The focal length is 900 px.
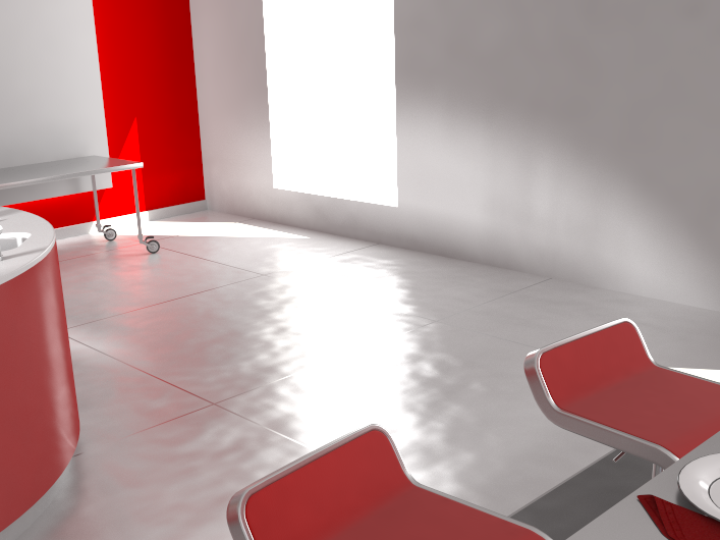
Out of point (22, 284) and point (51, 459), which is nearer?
point (22, 284)

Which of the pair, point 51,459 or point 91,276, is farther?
point 91,276

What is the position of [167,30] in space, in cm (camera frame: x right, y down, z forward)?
(-164, -204, 768)

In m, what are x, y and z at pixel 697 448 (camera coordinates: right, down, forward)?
(0.47, 0.25, 1.28)

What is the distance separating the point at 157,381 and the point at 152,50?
13.8ft

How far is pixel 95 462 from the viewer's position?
345 cm

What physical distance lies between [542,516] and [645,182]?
8.84ft

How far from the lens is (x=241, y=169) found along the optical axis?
306 inches

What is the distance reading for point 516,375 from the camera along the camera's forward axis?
13.7 feet

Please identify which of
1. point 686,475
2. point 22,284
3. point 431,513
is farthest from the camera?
point 22,284

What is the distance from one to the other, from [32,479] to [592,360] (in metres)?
1.87

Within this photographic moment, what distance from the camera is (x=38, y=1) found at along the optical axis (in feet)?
21.5

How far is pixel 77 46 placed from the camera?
268 inches

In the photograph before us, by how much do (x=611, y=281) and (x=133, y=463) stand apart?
3.16m

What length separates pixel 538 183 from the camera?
5.64 m

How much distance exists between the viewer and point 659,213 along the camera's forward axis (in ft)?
16.8

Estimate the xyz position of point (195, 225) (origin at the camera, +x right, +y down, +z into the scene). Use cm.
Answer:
(-140, -37, 759)

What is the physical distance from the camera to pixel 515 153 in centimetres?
571

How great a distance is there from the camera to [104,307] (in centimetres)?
541

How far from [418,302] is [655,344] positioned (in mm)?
1384

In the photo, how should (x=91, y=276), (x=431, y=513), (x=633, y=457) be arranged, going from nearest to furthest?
(x=431, y=513)
(x=633, y=457)
(x=91, y=276)

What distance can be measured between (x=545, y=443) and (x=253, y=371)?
1.49 m

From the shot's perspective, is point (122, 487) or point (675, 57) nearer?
point (122, 487)
